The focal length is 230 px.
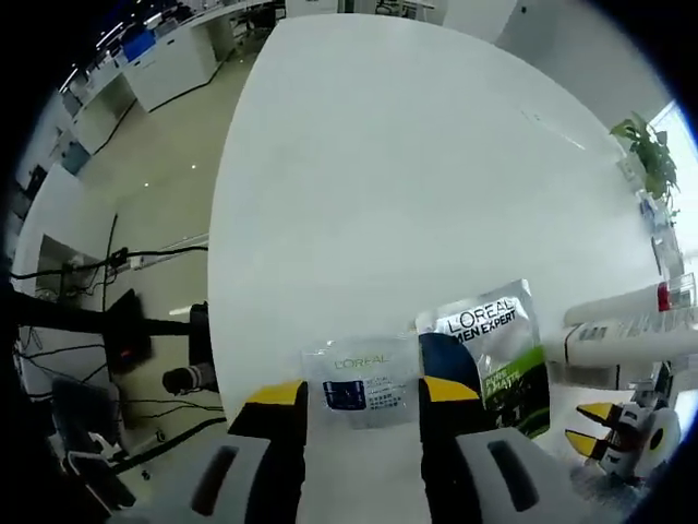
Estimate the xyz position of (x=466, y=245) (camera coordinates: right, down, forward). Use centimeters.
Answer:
(8.6, -2.5, 17.0)

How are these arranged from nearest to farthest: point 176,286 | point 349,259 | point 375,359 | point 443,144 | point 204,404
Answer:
point 375,359
point 349,259
point 443,144
point 204,404
point 176,286

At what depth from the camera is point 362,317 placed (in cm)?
15.0

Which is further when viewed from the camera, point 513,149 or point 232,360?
point 513,149

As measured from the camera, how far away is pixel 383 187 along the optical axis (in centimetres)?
17.4

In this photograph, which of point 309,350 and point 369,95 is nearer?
point 309,350

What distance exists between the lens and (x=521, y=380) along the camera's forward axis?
0.14 meters

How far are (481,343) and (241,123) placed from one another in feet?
0.99

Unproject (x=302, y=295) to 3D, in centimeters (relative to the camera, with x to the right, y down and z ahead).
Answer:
(-3.7, 1.2, 14.9)

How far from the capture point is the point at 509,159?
0.20 metres

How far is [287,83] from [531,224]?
1.072ft

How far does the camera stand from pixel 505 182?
0.634 ft

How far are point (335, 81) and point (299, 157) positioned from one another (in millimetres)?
144

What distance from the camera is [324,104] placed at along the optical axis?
0.19 metres

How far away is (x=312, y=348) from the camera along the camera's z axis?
0.466 ft

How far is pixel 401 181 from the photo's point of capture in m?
0.18

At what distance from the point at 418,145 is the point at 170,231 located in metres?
1.20
